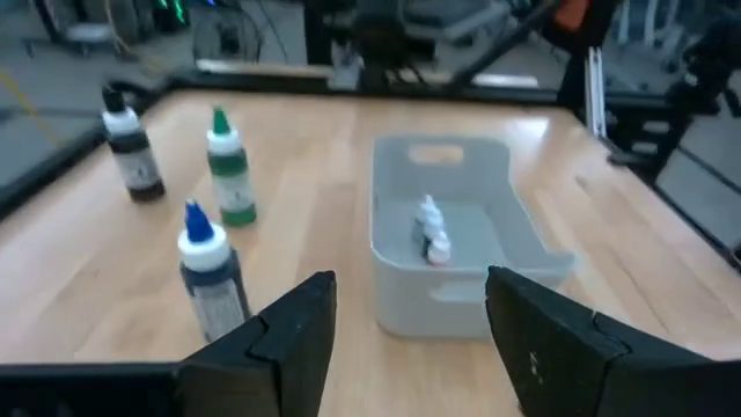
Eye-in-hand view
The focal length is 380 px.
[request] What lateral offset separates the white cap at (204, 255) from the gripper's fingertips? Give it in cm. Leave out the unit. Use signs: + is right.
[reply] -11.0
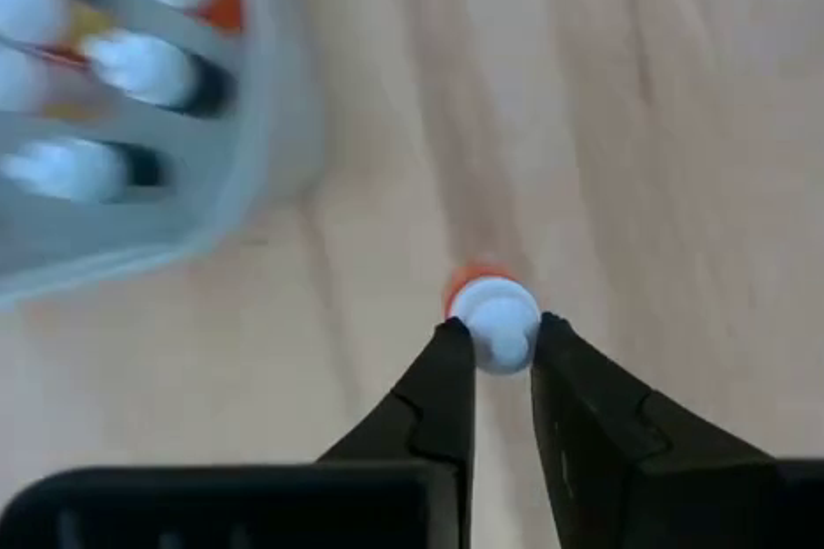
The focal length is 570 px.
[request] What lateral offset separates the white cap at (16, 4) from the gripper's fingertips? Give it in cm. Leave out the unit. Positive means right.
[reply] -13.0
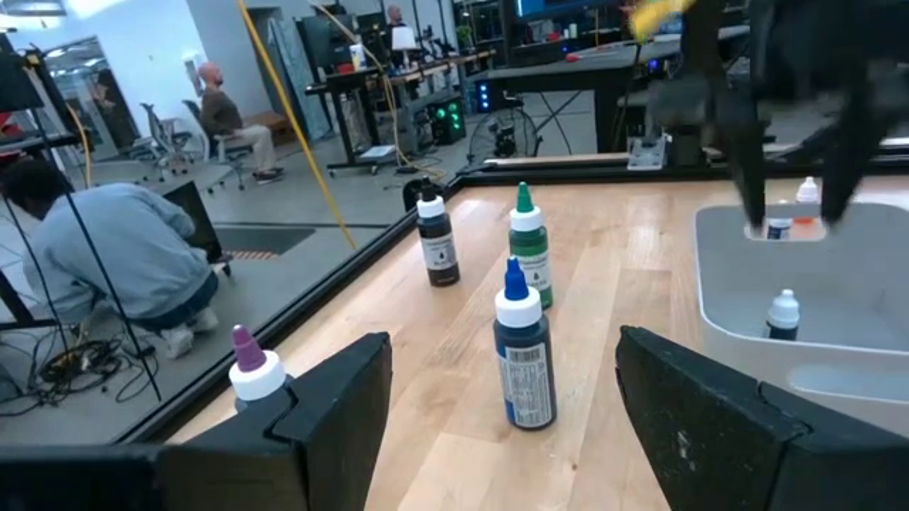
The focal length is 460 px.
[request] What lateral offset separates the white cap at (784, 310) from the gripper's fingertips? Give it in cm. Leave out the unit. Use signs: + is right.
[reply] +21.1
